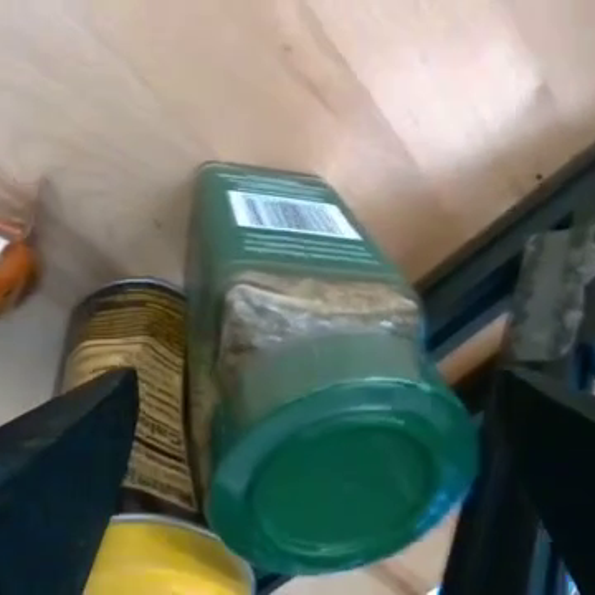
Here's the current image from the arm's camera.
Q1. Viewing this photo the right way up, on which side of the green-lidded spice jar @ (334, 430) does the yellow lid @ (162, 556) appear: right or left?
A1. left

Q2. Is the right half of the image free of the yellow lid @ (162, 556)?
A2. yes

